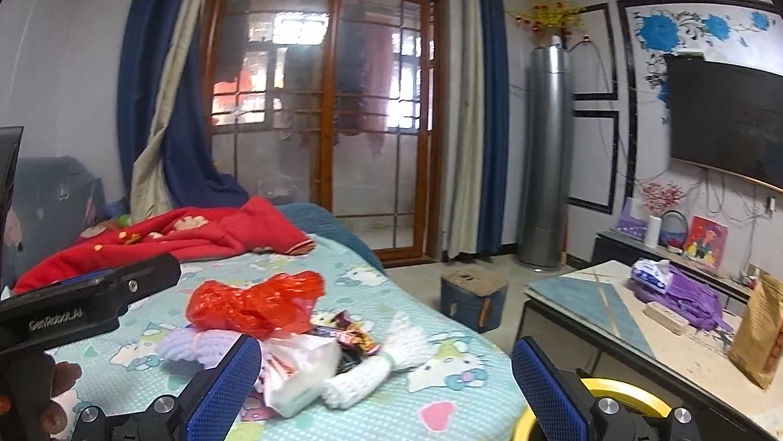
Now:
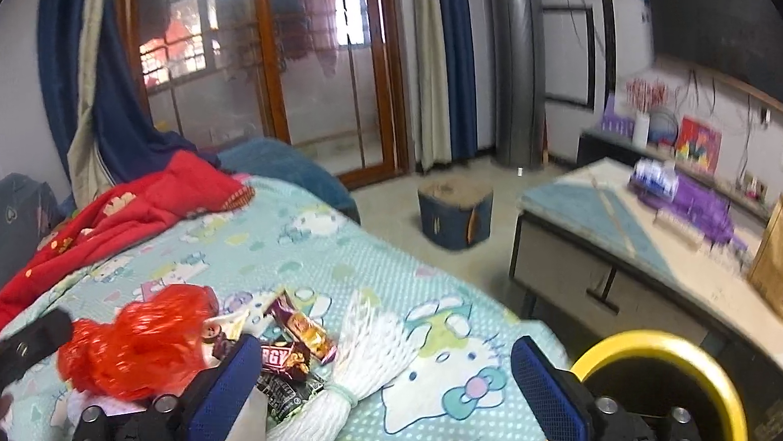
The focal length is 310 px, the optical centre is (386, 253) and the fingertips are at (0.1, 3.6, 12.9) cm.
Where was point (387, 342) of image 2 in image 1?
[416, 340]
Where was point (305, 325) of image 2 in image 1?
[359, 332]
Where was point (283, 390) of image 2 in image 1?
[345, 358]
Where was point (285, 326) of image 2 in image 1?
[344, 331]
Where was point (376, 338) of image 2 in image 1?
[410, 336]
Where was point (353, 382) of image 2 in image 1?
[395, 354]
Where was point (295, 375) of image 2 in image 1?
[356, 348]
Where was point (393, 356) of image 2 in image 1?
[418, 349]
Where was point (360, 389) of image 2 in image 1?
[397, 360]
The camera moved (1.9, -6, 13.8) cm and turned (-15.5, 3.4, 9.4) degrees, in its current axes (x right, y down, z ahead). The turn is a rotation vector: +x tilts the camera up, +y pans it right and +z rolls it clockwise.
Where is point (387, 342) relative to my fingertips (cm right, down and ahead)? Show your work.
In image 1: (416, 340)
Lens distortion: small
With the camera's turn undone = (416, 340) rotated by (15.5, -3.4, -9.4) degrees = (403, 250)
Parallax in y = 250 − 342 = -92 px
Pixels from centre = 250 − 253 = -3 px
Depth = (focal length × move down − pixels from centre × move ahead) / parallax = (310 × (-6) − (-3) × 13.8) / (-92) = (-1860 − (-41.4)) / (-92) = -1818.6 / (-92) = 19.8 cm
Right of the camera ≈ 0.1 cm
Down from the camera ≈ 5.9 cm
Offset = (right, down, depth) − fingertips = (0.1, 5.9, 19.8) − (0.1, 3.6, 12.9) = (0.0, 2.3, 6.9) cm
Would closing now pinch that exact spot? no
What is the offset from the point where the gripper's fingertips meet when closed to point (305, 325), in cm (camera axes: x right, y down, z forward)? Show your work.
In image 1: (359, 332)
Lens distortion: small
With the camera's turn undone = (359, 332) rotated by (15.5, -3.4, -9.4) degrees = (348, 252)
Parallax in y = 252 − 325 = -73 px
Pixels from centre = 252 − 253 = -1 px
Depth = (focal length × move down − pixels from centre × move ahead) / parallax = (310 × (-6) − (-1) × 13.8) / (-73) = (-1860 − (-13.8)) / (-73) = -1846.2 / (-73) = 25.3 cm
Right of the camera ≈ -6.9 cm
Down from the camera ≈ 6.1 cm
Offset = (right, down, depth) − fingertips = (-6.9, 6.1, 25.3) − (0.1, 3.6, 12.9) = (-7.0, 2.5, 12.4) cm
Would closing now pinch that exact spot? no
